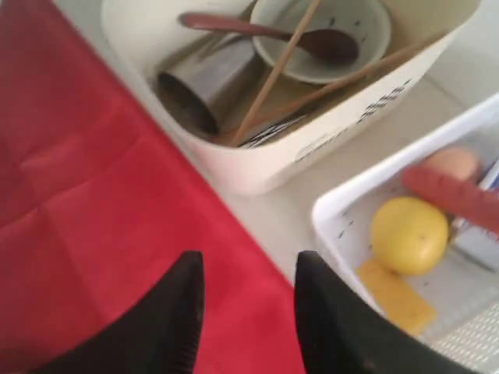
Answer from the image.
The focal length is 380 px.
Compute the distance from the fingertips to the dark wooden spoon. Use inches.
Approx. 12.5 inches.
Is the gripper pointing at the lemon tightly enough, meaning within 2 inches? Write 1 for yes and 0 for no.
0
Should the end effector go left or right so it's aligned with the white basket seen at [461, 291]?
Right.
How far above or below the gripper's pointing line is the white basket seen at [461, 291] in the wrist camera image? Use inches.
Down by 5.2 inches.
